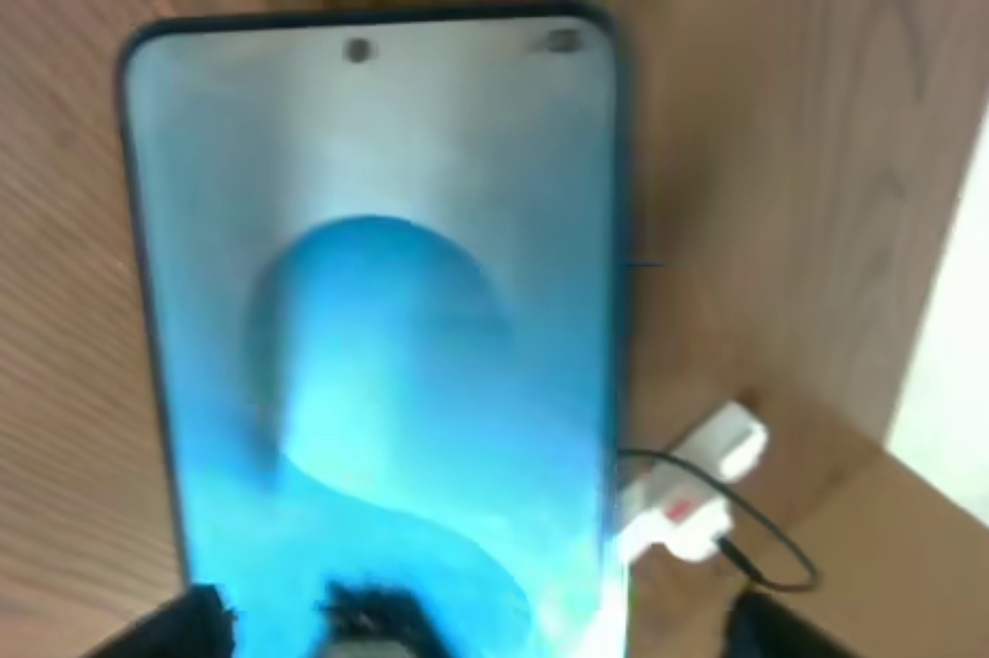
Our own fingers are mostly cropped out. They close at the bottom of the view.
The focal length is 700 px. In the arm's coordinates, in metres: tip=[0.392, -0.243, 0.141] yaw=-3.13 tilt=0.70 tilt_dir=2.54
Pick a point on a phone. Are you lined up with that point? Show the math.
Phone: pixel (377, 151)
Going straight down, the gripper lands at: (373, 473)
Error right in the image: about 0.016 m
Error up in the image: about 0.041 m
Image right, in the arm's axes = (cos(yaw), sin(yaw)) = (cos(-3.13), sin(-3.13)) = (-1.000, -0.012)
Image up, in the arm's axes = (-sin(yaw), cos(yaw)) = (0.012, -1.000)
Move = error right * image right + error up * image up = 0.016 * (-1.000, -0.012) + 0.041 * (0.012, -1.000) = (-0.016, -0.041) m
Goal = tip + move = (0.392, -0.243) + (-0.016, -0.041) = (0.376, -0.284) m
Distance to move = sqrt((-0.016)^2 + (-0.041)^2) = 0.044 m
Lined up (within 0.02 m)? 0.044 >= 0.02, so no
